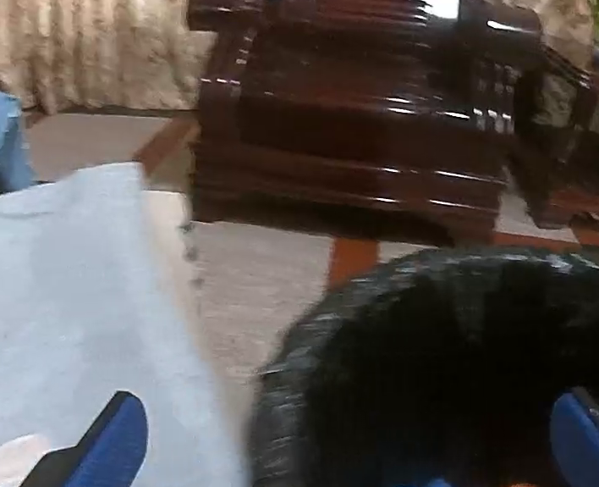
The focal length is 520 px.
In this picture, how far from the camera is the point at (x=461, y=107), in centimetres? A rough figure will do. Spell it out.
One hundred eighteen centimetres
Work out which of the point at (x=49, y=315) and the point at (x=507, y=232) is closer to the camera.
The point at (x=49, y=315)
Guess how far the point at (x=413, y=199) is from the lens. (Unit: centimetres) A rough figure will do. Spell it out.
One hundred twenty-four centimetres
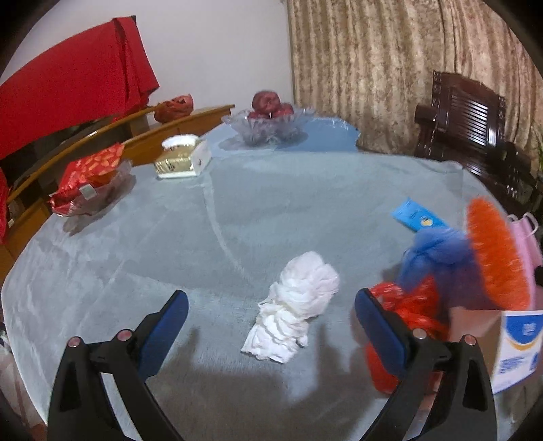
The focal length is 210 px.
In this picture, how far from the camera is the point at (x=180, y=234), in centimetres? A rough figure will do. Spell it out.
Twenty-six centimetres
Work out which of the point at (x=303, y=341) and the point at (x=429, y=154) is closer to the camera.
The point at (x=303, y=341)
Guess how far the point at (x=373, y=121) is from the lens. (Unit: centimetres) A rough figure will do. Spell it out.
One hundred sixty-eight centimetres
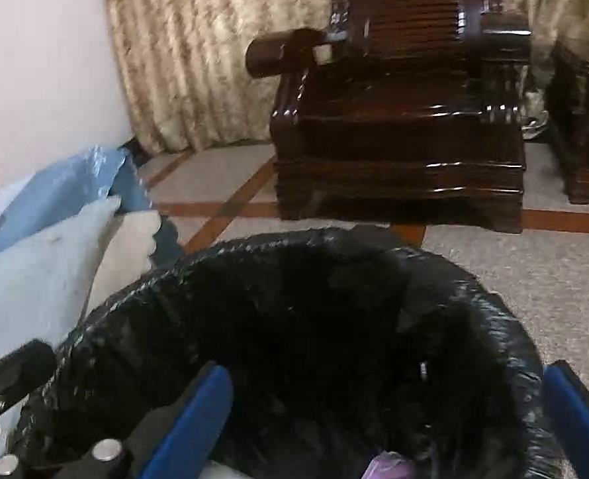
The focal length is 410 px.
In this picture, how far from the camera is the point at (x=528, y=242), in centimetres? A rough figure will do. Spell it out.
One hundred centimetres
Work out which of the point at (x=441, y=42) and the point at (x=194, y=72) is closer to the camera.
The point at (x=441, y=42)
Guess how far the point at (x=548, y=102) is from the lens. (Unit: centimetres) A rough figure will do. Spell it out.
One hundred forty-one centimetres
